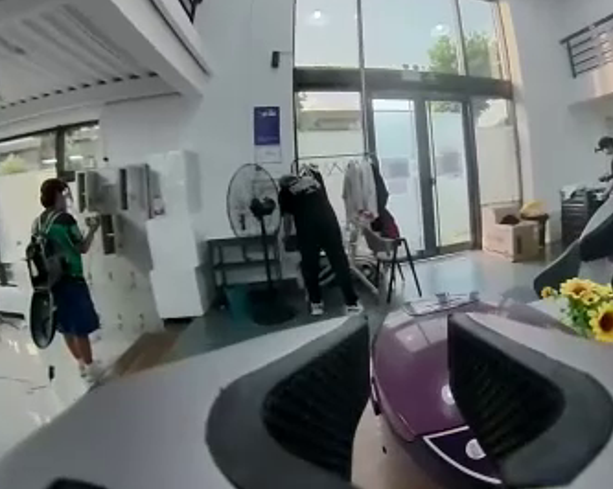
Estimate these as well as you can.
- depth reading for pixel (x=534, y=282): 0.99 metres
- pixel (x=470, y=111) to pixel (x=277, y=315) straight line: 3.81 metres
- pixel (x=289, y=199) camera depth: 2.57 metres
